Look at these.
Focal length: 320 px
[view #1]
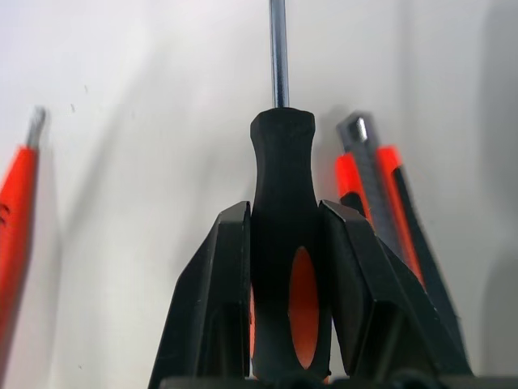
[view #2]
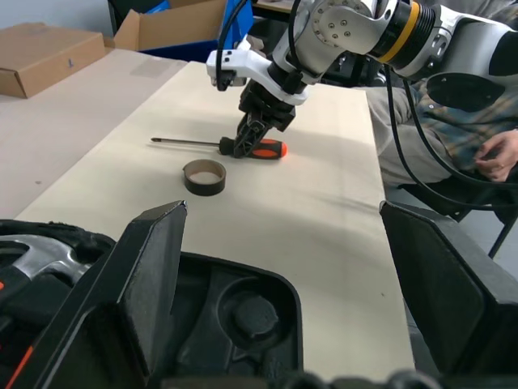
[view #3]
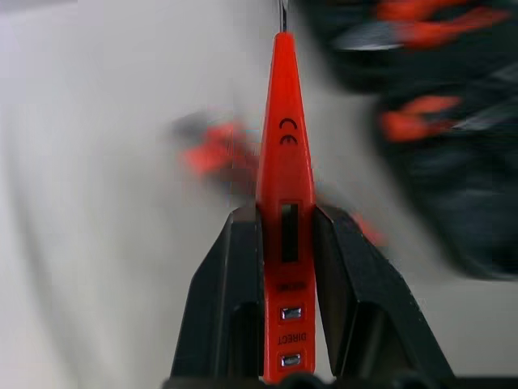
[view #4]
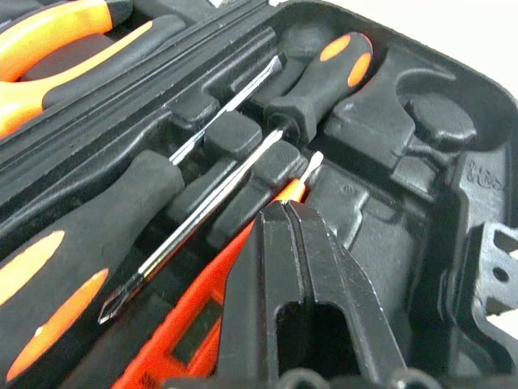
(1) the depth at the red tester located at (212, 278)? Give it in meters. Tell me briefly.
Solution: About 0.093 metres.
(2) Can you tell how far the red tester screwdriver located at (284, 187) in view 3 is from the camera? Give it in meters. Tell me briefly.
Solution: About 0.087 metres.
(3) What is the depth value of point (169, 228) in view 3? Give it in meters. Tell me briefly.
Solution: Point (169, 228) in view 3 sits about 0.169 metres away.
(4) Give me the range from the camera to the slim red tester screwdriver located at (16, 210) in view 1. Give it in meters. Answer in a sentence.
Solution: The camera is 0.125 metres from the slim red tester screwdriver located at (16, 210) in view 1.
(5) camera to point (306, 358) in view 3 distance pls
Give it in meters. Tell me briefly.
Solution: About 0.098 metres from the camera.
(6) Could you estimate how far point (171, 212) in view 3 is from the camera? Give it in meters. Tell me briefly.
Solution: The camera is 0.172 metres from point (171, 212) in view 3.
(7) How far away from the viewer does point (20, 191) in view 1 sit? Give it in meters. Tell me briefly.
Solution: Approximately 0.127 metres.
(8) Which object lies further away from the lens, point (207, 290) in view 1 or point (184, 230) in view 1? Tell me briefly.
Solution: Point (184, 230) in view 1 is the farther one.
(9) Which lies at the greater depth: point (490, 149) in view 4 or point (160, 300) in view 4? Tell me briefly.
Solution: The farther one is point (490, 149) in view 4.
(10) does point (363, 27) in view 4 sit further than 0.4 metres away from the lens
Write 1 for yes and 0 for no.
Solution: 0
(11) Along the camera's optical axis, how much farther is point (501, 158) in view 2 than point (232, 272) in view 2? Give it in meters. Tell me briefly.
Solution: It's 0.495 metres deeper.
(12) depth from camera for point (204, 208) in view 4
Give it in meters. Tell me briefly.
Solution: That's 0.107 metres.
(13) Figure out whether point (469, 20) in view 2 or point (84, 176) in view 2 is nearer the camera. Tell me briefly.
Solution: That's point (469, 20) in view 2.
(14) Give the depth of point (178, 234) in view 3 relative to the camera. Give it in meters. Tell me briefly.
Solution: It's about 0.169 metres away.
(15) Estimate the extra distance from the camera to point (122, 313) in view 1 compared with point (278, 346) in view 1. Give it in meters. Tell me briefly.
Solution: Looks like 0.043 metres.
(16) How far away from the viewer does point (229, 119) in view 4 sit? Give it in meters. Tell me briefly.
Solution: About 0.126 metres.
